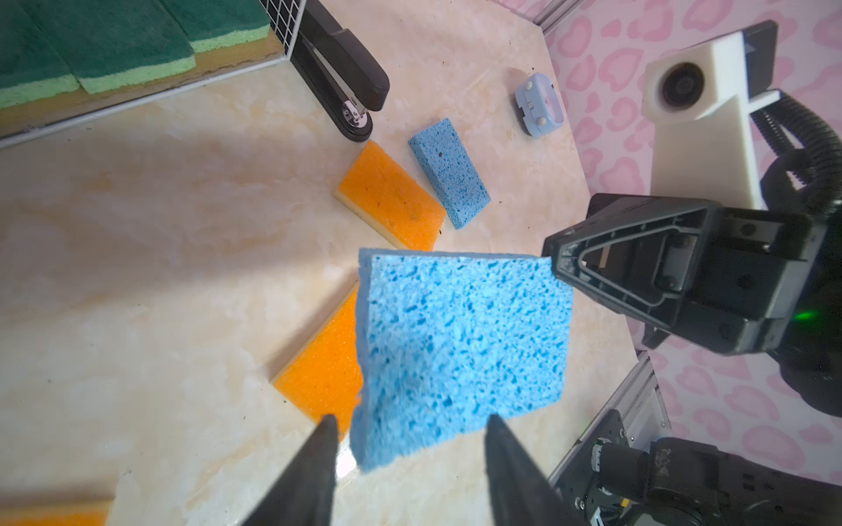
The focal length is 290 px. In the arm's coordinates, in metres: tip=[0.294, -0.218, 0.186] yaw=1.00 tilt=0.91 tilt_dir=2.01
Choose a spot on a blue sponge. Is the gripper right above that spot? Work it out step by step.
Blue sponge: at (463, 320)
Going straight down, the gripper lands at: (380, 422)
Gap right in the picture ≈ 0.032 m
Gap up in the picture ≈ 0.035 m
Picture right, in the arm's axes = (cos(yaw), sin(yaw)) = (cos(1.00), sin(1.00)) = (0.540, 0.841)
Picture up, in the arm's axes = (-sin(yaw), cos(yaw)) = (-0.841, 0.540)
Move = gap right × picture right + gap up × picture up = 0.032 × (0.540, 0.841) + 0.035 × (-0.841, 0.540) = (-0.012, 0.046) m
New position = tip + move = (0.294, -0.218) + (-0.012, 0.046) = (0.282, -0.172) m
Distance to move = √((-0.012)² + 0.046²) = 0.048 m
Lined up (within 0.02 m)? 0.048 ≥ 0.02, so no
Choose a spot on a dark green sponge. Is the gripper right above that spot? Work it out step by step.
Dark green sponge: at (121, 42)
Going straight down, the gripper lands at: (380, 422)
Gap right in the picture ≈ -0.125 m
Gap up in the picture ≈ 0.204 m
Picture right, in the arm's axes = (cos(yaw), sin(yaw)) = (cos(1.00), sin(1.00)) = (0.540, 0.841)
Picture up, in the arm's axes = (-sin(yaw), cos(yaw)) = (-0.841, 0.540)
Move = gap right × picture right + gap up × picture up = -0.125 × (0.540, 0.841) + 0.204 × (-0.841, 0.540) = (-0.239, 0.005) m
New position = tip + move = (0.294, -0.218) + (-0.239, 0.005) = (0.055, -0.213) m
Distance to move = √((-0.239)² + 0.005²) = 0.239 m
Lined up (within 0.02 m)? 0.239 ≥ 0.02, so no
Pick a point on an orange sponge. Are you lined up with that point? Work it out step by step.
Orange sponge: at (378, 190)
Going straight down, the gripper lands at: (380, 422)
Gap right in the picture ≈ 0.071 m
Gap up in the picture ≈ 0.169 m
Picture right, in the arm's axes = (cos(yaw), sin(yaw)) = (cos(1.00), sin(1.00)) = (0.540, 0.841)
Picture up, in the arm's axes = (-sin(yaw), cos(yaw)) = (-0.841, 0.540)
Move = gap right × picture right + gap up × picture up = 0.071 × (0.540, 0.841) + 0.169 × (-0.841, 0.540) = (-0.104, 0.151) m
New position = tip + move = (0.294, -0.218) + (-0.104, 0.151) = (0.190, -0.067) m
Distance to move = √((-0.104)² + 0.151²) = 0.183 m
Lined up (within 0.02 m)? 0.183 ≥ 0.02, so no
